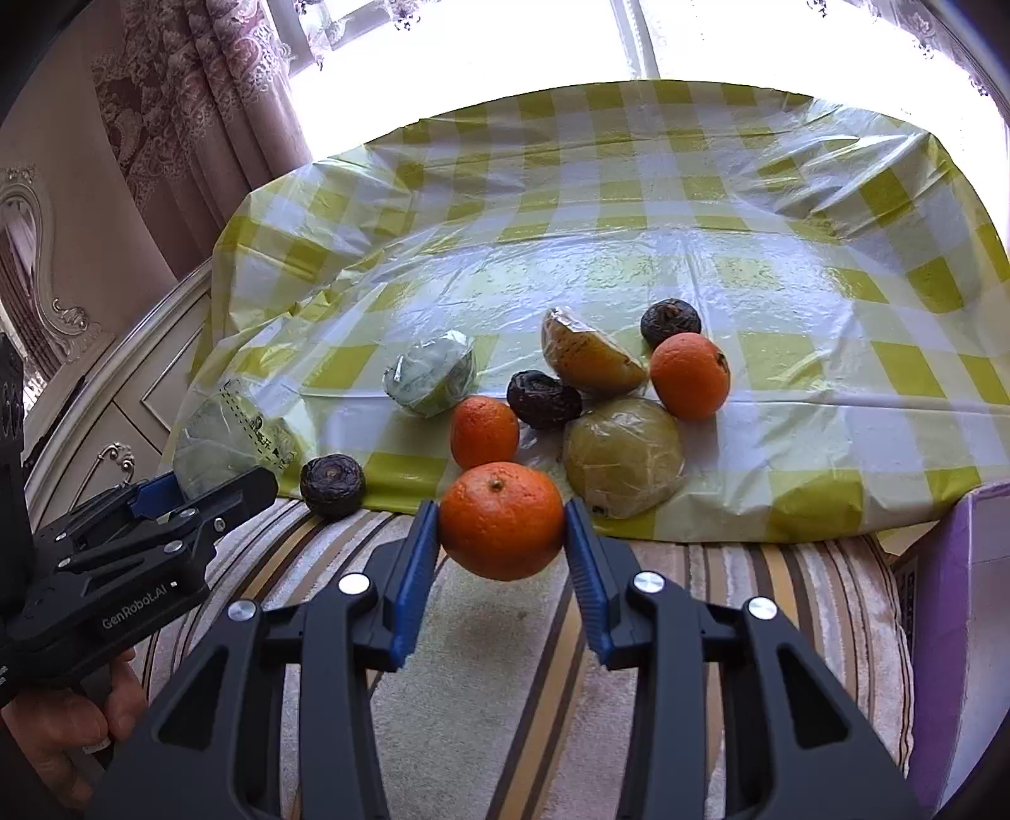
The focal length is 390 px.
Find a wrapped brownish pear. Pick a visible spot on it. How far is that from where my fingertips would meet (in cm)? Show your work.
Where the fingertips would meet: pixel (506, 522), depth ≈ 12.9 cm
Wrapped brownish pear: pixel (594, 355), depth ≈ 17.3 cm
Ahead = object depth - fingertip depth = 17.3 - 12.9 = 4.4 cm
Right of the fingertips ≈ 4.0 cm
Down from the fingertips ≈ -6.4 cm
Total distance = √(ahead² + right² + down²) = √(4.4² + 4.0² + (-6.4)²) = 8.7 cm
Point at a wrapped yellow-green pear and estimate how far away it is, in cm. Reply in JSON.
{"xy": [622, 457], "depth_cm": 15.9}
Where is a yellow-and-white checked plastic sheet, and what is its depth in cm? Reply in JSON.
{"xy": [820, 390], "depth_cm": 17.2}
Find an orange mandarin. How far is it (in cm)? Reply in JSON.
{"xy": [500, 518], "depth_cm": 10.7}
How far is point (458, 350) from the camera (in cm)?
22.0
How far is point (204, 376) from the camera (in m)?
0.372
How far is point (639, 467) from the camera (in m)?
0.157
